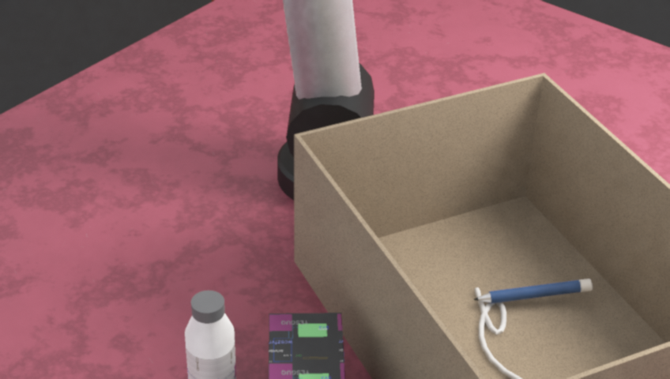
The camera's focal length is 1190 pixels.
Operator: In the actual world, point x=412, y=319 is how far from point x=182, y=320? No need to be exact. Reply in plain English.
Robot: They're about 0.3 metres apart.
Operator: Let me know the depth of the marker near x=536, y=291. No need to be exact. Reply in plain English.
Robot: Maybe 1.2 metres.
Operator: If I'm looking through this camera, how far away is the bottle near x=209, y=339? No need to be exact. Reply in plain English.
Robot: Around 1.1 metres.
Operator: Report the depth value at point x=412, y=319. No need to be exact. Reply in plain English.
Robot: Roughly 1.0 metres.
Operator: Measure the straight-line distance from the bottle near x=209, y=339 to the marker near x=536, y=291. No need to be exact. Reply in plain English.
Robot: It's about 0.4 metres.
Operator: Estimate the distance that separates point x=545, y=141 and point x=510, y=373. No need to be exact. Reply in plain English.
Robot: They're about 0.3 metres apart.
